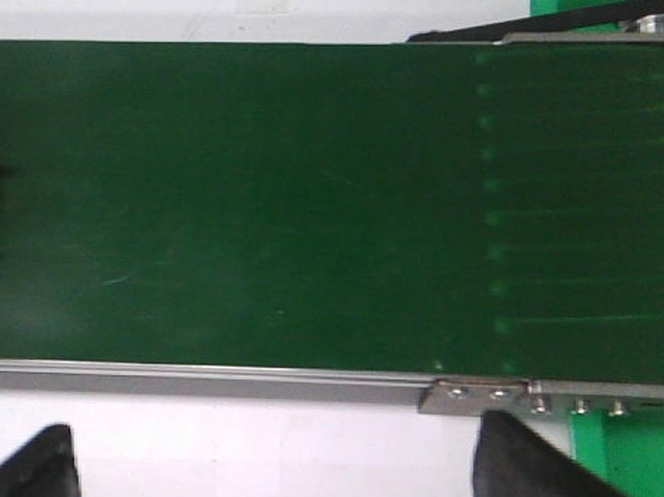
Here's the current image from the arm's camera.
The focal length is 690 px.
Operator: Tell me how far the end effector's fingertips are from the green tray seen at (663, 458). I need it in inches. No need to be exact.
Robot: About 10 inches.
